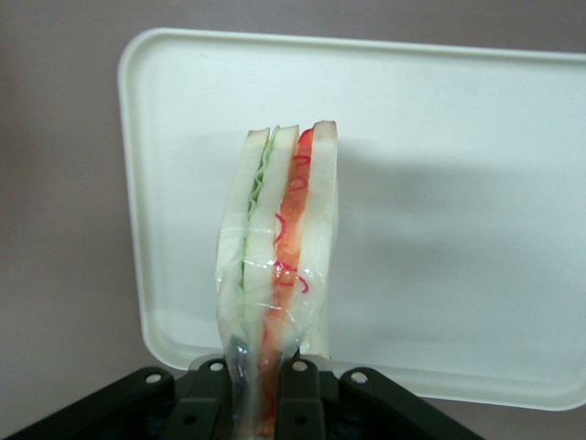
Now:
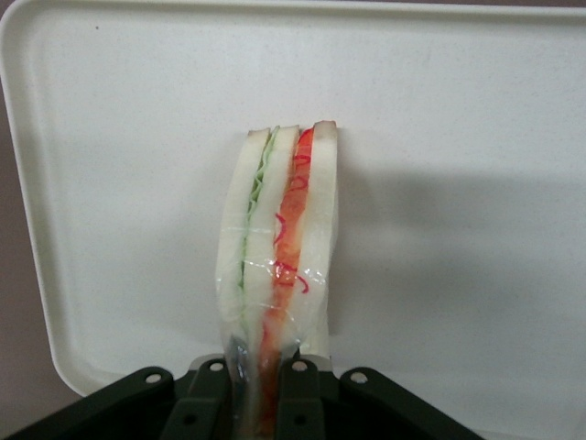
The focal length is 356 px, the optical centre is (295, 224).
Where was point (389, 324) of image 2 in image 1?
[433, 296]
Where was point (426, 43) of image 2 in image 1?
[475, 75]
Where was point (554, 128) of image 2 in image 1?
[570, 142]
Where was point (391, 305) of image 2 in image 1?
[436, 281]
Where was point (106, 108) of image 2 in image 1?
[206, 122]
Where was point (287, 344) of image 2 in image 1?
moved
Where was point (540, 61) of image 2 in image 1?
[562, 91]
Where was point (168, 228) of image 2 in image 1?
hidden
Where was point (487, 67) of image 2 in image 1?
[521, 94]
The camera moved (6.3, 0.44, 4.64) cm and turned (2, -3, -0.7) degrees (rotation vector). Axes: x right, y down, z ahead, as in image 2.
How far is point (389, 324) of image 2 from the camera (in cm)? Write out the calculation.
Same point in image 1: (433, 296)
Lens distortion: small
Corrected for the turn = (433, 296) rotated by (-2, 3, 0.7) degrees = (455, 313)
Parallax in x = 455 − 389 = 66 px
Pixels from centre = 455 − 295 = 160 px
Depth = (focal length × move right − pixels from centre × move ahead) / parallax = (356 × 6.3 − 160 × 4.64) / 66 = (2242.8 − 742.4) / 66 = 1500.4 / 66 = 22.7 cm
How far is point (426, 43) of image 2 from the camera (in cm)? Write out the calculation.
Same point in image 1: (475, 75)
Lens distortion: small
Corrected for the turn = (475, 75) rotated by (-2, 3, 0.7) degrees = (498, 88)
Parallax in x = 498 − 426 = 72 px
Pixels from centre = 498 − 295 = 203 px
Depth = (focal length × move right − pixels from centre × move ahead) / parallax = (356 × 6.3 − 203 × 4.64) / 72 = (2242.8 − 941.92) / 72 = 1300.88 / 72 = 18.1 cm
